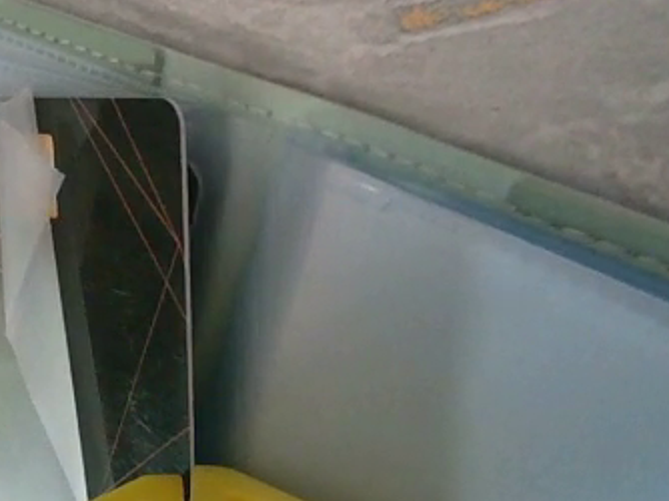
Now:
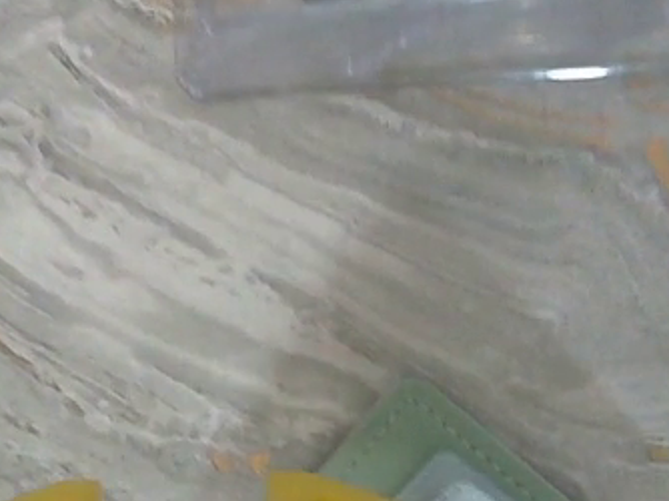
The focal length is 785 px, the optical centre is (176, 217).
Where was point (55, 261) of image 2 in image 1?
out of view
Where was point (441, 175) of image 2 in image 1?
out of view
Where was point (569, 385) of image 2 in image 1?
out of view
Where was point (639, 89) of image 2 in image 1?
out of view
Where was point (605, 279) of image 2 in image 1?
out of view
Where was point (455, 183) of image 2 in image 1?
out of view
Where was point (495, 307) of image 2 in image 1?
out of view
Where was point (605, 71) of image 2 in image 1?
out of view
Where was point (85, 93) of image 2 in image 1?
out of view
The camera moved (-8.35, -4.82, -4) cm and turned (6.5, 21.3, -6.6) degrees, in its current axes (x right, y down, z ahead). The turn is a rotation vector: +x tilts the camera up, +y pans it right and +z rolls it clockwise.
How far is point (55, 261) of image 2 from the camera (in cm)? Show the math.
Same point in image 1: out of view, so can't triangulate
Estimated depth ≈ 16.0 cm
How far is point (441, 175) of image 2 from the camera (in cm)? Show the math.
Same point in image 1: out of view, so can't triangulate
Estimated depth ≈ 13.6 cm
